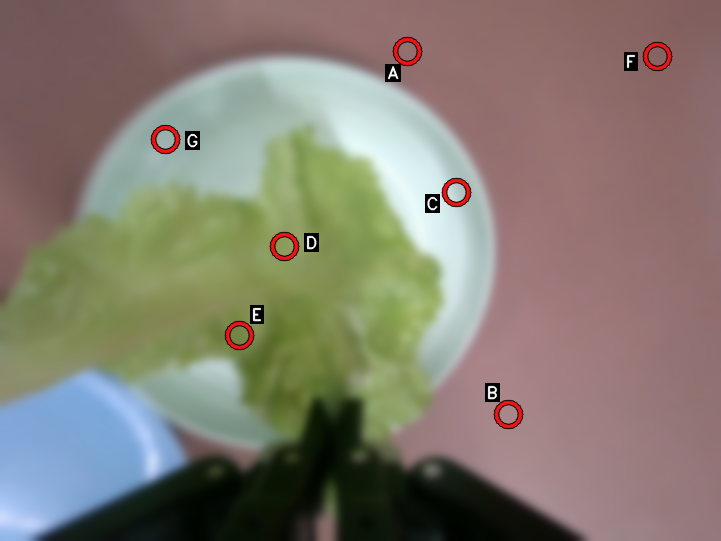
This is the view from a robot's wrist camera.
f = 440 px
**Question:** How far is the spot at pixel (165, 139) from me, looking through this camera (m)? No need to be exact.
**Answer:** Around 0.19 meters.

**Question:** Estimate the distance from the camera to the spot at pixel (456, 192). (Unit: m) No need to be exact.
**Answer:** Around 0.22 meters.

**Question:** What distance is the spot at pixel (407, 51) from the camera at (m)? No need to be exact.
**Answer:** Around 0.21 meters.

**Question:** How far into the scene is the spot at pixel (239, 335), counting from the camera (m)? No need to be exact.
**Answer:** Around 0.14 meters.

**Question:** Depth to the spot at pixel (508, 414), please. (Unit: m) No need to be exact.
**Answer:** Around 0.30 meters.

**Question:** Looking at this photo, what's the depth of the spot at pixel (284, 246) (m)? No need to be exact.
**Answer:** Around 0.14 meters.

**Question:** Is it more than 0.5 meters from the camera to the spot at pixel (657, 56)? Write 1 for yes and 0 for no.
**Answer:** 0

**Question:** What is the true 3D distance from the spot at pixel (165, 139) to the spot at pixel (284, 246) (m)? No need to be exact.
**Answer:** Around 0.09 meters.

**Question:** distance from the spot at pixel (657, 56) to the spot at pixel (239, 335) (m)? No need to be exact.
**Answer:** Around 0.26 meters.

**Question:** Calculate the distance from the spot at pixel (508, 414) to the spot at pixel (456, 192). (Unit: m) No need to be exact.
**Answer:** Around 0.17 meters.

